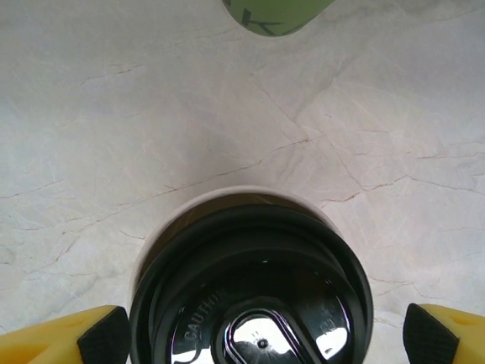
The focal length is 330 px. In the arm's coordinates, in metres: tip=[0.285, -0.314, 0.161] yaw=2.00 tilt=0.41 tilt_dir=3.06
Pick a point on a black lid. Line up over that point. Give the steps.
Black lid: pixel (253, 303)
Spot straight below the gripper: (259, 306)
Error right in the image ≈ -0.001 m
Error up in the image ≈ 0.002 m
Image right, in the arm's axes = (cos(yaw), sin(yaw)) = (cos(2.00), sin(2.00)) = (-0.416, 0.909)
Image up, in the arm's axes = (-sin(yaw), cos(yaw)) = (-0.909, -0.416)
Move = error right * image right + error up * image up = -0.001 * (-0.416, 0.909) + 0.002 * (-0.909, -0.416) = (-0.001, -0.002) m
New position = tip + move = (0.285, -0.314) + (-0.001, -0.002) = (0.284, -0.316) m
Distance to move = sqrt((-0.001)^2 + (-0.002)^2) = 0.002 m
Already lined up (within 0.02 m)? 0.002 < 0.02, so yes
